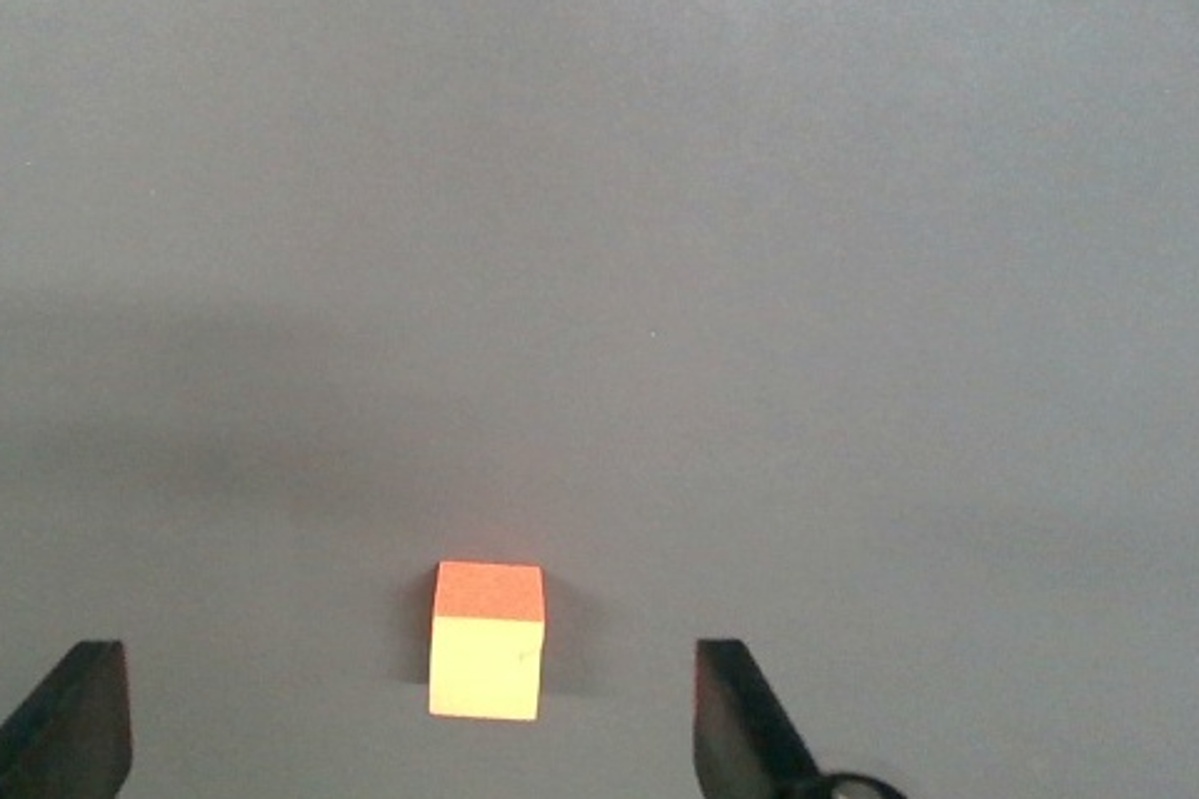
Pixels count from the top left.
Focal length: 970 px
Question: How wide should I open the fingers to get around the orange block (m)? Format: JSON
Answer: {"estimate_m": 0.060}

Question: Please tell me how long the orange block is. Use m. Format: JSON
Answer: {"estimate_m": 0.084}

